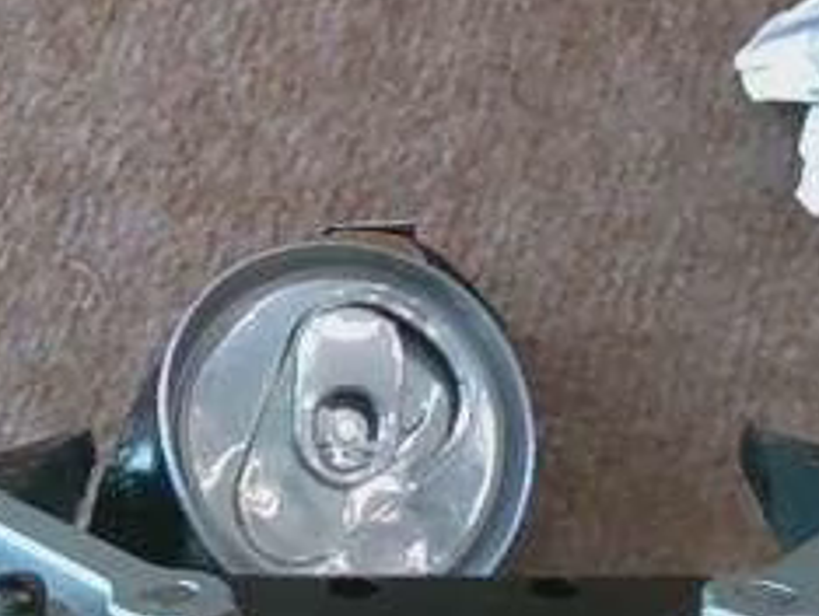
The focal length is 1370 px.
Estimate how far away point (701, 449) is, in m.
0.225
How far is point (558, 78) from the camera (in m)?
0.249
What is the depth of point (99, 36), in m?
0.258
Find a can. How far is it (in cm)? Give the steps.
Position in the image: (344, 414)
Endpoints: (152, 399), (530, 399)
Size in the image = 530 − 152 = 378 px
Physical size ≈ 5.3 cm
Depth = focal length × physical size / size in the image = 1370 × 5.3 / 378 = 19.2 cm
